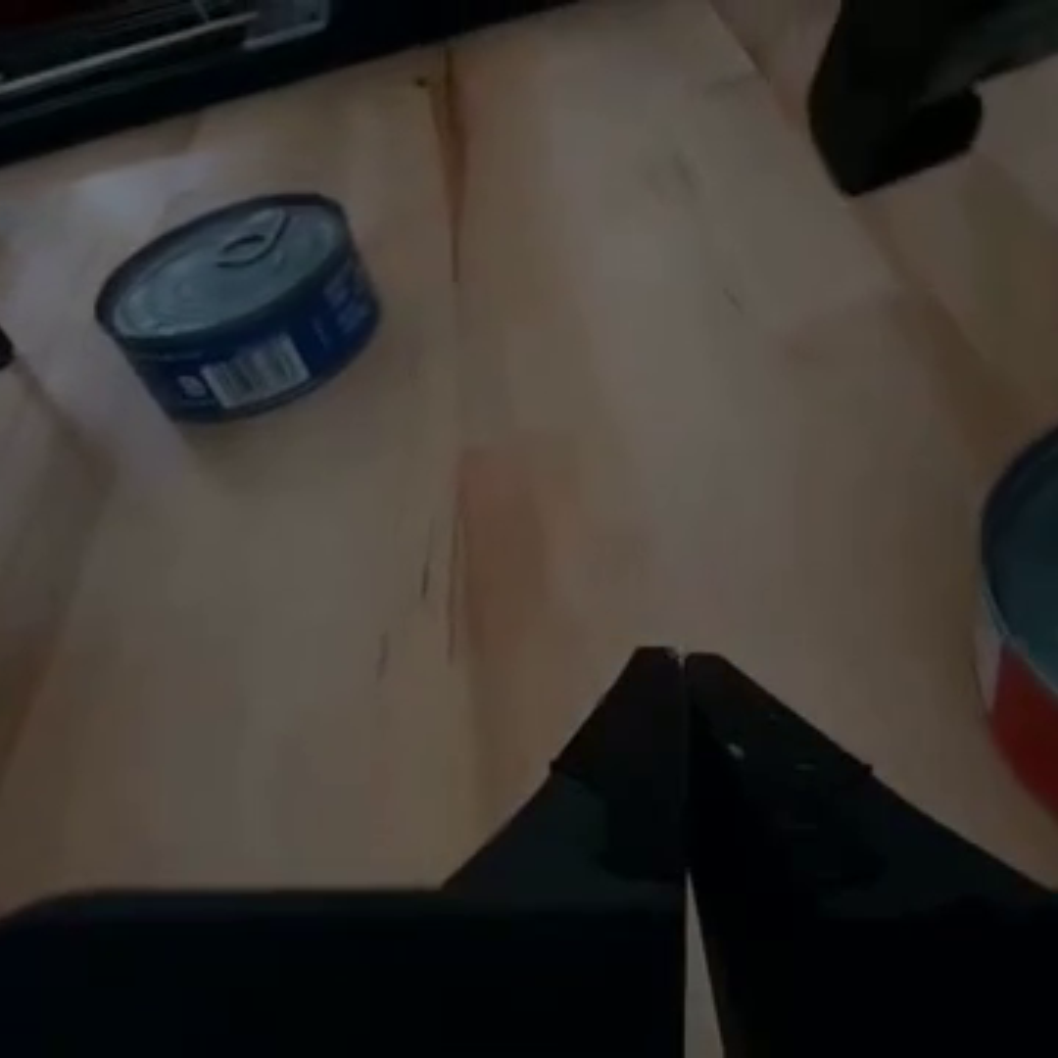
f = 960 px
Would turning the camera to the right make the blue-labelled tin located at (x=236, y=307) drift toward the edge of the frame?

yes

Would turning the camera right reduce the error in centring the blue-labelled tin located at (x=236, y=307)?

no

